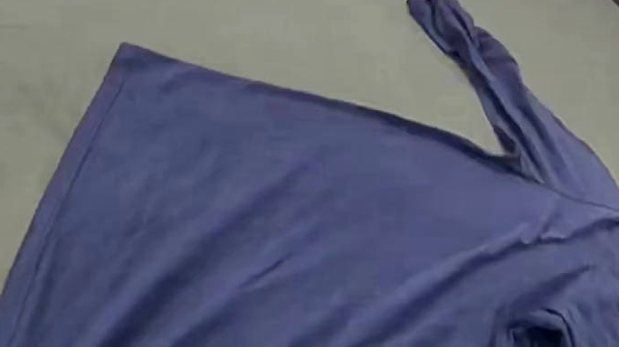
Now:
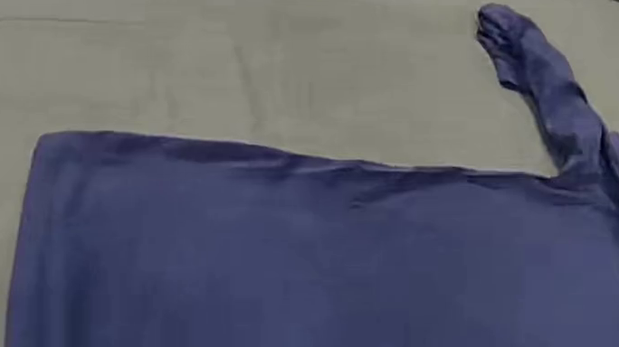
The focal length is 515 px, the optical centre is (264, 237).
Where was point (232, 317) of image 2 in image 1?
[138, 237]
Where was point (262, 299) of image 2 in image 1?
[162, 225]
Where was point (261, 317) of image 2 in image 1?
[161, 237]
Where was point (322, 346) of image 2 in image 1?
[207, 258]
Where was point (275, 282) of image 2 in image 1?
[173, 213]
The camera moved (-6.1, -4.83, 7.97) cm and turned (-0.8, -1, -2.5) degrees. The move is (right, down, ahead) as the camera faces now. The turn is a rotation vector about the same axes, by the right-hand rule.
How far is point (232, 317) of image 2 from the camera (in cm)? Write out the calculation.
Same point in image 1: (138, 237)
Lens distortion: small
Corrected for the turn = (138, 237) rotated by (0.8, 1, 2.5) degrees = (148, 225)
Shift in y = 225 − 317 = -92 px
Pixels from centre = 225 − 237 = -12 px
Depth = (focal length × move down − pixels from centre × move ahead) ÷ shift = (515 × (-4.83) − (-12) × 7.97) ÷ (-92) = (-2487.45 − (-95.64)) ÷ (-92) = -2391.81 ÷ (-92) = 26.0 cm
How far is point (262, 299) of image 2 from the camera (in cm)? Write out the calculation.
Same point in image 1: (162, 225)
Lens distortion: small
Corrected for the turn = (162, 225) rotated by (0.8, 1, 2.5) degrees = (172, 214)
Shift in x = 172 − 262 = -90 px
Pixels from centre = 172 − 264 = -92 px
Depth = (focal length × move right − pixels from centre × move ahead) ÷ shift = (515 × (-6.1) − (-92) × 7.97) ÷ (-90) = (-3141.5 − (-733.24)) ÷ (-90) = -2408.26 ÷ (-90) = 26.8 cm
